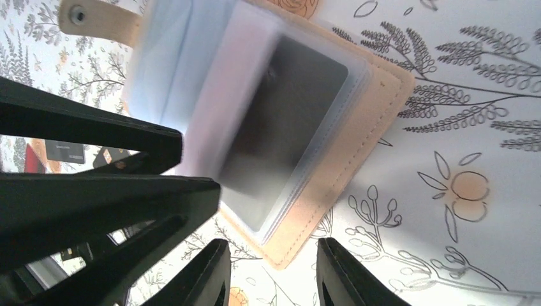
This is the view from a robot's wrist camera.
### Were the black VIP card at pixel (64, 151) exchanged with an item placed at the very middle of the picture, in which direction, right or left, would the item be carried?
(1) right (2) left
2

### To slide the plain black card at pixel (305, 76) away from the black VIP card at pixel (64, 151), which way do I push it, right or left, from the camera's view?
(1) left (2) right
2

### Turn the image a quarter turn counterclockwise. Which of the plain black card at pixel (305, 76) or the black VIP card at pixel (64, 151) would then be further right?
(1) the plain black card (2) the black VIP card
2

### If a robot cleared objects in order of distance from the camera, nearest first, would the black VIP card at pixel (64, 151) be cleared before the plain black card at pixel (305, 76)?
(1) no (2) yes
1

